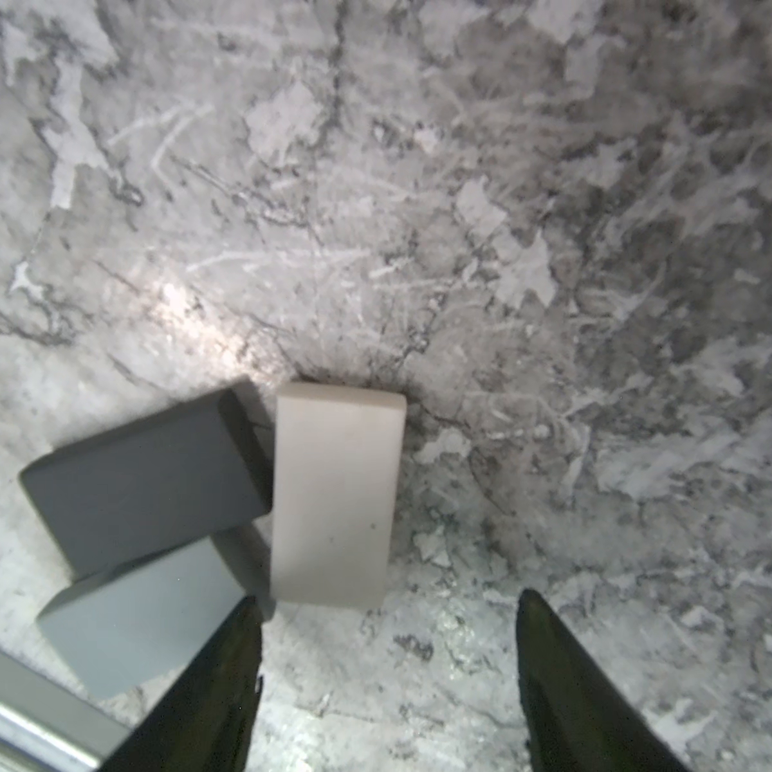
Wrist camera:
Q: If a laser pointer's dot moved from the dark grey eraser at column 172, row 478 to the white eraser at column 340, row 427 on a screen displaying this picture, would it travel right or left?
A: right
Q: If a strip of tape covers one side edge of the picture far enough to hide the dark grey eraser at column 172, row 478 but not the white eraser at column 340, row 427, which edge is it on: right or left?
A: left
